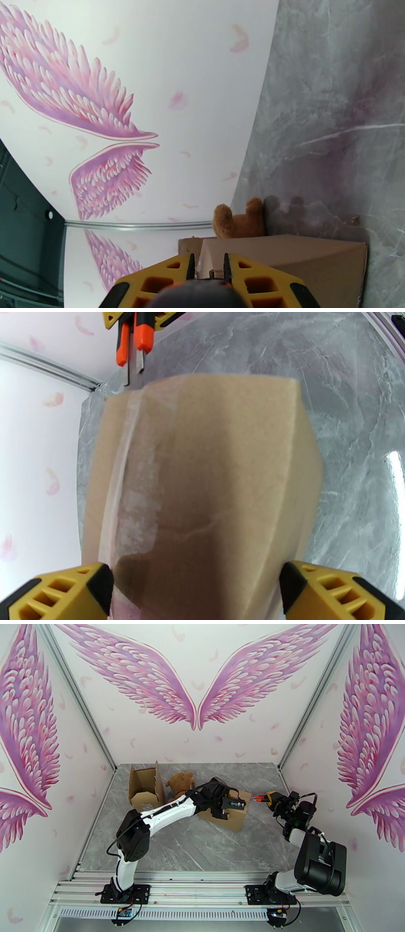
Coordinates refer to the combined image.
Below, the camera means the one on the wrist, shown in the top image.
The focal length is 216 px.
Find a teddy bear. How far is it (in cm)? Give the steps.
Pixel: (238, 220)
Opposite edges: (212, 220), (263, 216)
Size in the image = sqrt((263 - 212)^2 + (220 - 216)^2) = 51 px
Physical size: about 12.5 cm
Depth = focal length * physical size / size in the image = 216 * 12.5 / 51 = 52.9 cm
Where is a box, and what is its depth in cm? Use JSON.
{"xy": [283, 258], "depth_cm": 17.4}
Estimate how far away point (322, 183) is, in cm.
26.5
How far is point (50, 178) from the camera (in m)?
0.71
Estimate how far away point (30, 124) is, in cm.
48.7
